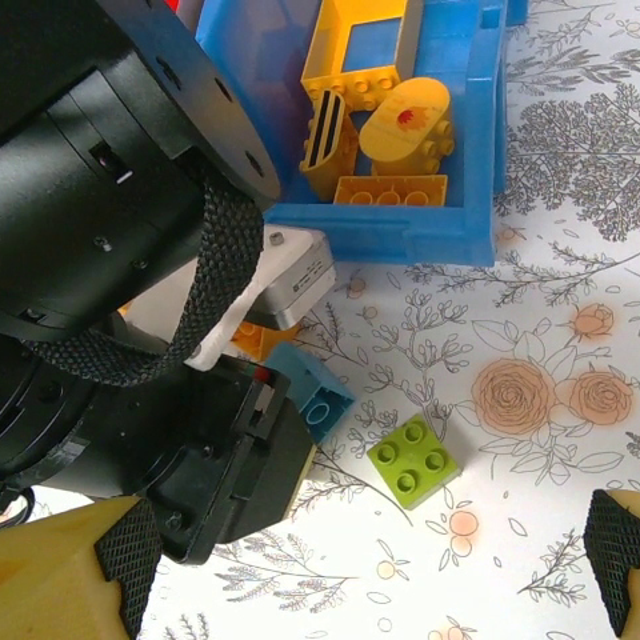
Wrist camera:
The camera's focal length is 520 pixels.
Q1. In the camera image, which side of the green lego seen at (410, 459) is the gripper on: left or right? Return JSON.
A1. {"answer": "left"}

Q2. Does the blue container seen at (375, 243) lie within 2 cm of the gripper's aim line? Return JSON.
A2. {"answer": true}

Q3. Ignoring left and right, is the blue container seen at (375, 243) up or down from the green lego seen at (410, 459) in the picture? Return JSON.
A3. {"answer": "up"}

